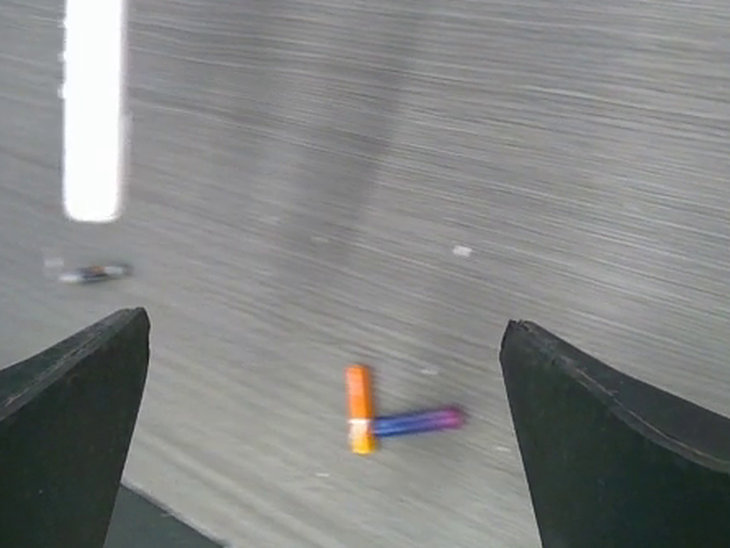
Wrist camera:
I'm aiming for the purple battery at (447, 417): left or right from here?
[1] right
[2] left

[1] right

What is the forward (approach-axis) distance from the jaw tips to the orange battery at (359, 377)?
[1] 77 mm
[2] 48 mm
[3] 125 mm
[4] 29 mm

[1] 77 mm

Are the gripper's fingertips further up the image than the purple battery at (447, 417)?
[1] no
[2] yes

[2] yes

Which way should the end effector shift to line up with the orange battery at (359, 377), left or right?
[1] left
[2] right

[2] right

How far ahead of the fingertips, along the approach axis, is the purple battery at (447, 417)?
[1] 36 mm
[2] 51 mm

[2] 51 mm

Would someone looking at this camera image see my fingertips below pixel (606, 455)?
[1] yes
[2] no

[2] no

